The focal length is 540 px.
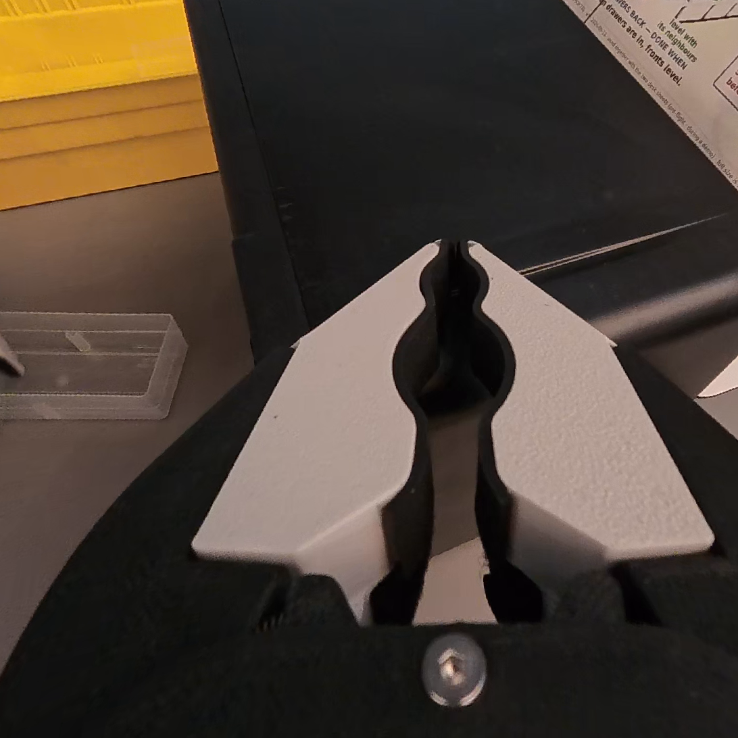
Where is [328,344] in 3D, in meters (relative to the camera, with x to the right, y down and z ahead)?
(-0.006, -0.005, 0.099)

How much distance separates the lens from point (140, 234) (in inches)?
17.65

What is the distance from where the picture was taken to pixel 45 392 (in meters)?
0.390

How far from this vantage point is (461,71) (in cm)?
19.2

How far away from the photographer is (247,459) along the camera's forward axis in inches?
3.24

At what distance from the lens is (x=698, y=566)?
61 mm

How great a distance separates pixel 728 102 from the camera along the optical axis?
23.9 centimetres

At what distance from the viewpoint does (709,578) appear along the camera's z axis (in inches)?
2.34

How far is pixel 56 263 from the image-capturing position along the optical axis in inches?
17.30

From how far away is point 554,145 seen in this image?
172 millimetres

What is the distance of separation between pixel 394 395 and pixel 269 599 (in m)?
0.033

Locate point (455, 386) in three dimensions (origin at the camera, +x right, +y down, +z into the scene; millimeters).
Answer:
(23, 3, 141)

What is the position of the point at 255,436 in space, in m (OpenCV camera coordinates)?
(-0.015, 0.009, 0.085)
